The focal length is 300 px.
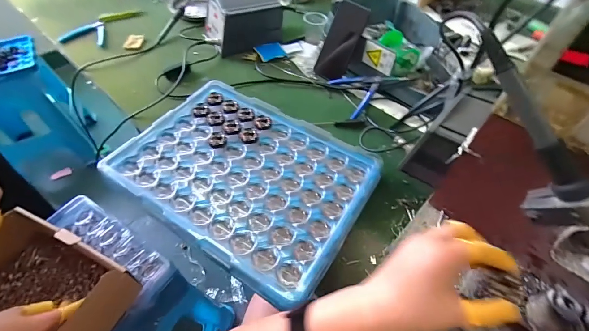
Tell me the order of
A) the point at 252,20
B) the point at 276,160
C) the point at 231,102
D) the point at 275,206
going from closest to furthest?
the point at 275,206, the point at 276,160, the point at 231,102, the point at 252,20

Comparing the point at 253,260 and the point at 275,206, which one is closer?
the point at 253,260

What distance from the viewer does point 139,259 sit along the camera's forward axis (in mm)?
571

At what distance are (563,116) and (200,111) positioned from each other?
514 millimetres

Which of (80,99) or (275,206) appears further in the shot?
(80,99)

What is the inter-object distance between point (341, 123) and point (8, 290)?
64.9 cm

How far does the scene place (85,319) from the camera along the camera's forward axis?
416 millimetres

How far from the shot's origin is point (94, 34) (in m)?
0.76

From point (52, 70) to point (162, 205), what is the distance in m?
1.45

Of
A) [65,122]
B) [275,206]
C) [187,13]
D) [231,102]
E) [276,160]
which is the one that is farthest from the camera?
[65,122]

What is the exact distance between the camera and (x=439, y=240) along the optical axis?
10.50 inches

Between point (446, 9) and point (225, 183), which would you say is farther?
point (446, 9)

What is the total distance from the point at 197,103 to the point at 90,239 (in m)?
0.34

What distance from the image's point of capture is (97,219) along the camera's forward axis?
2.050 feet

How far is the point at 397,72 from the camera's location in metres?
0.66

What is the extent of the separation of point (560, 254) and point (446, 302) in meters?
0.17

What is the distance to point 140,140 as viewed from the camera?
0.51 m

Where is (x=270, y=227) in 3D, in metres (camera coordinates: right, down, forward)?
(-0.034, 0.090, 0.427)

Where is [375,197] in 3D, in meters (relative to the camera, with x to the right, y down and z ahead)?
(0.134, 0.053, 0.489)

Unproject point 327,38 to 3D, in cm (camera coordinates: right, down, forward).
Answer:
(7.5, -28.7, 67.0)

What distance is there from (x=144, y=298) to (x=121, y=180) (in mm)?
226

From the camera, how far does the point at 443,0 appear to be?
3.106 feet

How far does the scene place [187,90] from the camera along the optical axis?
640 mm
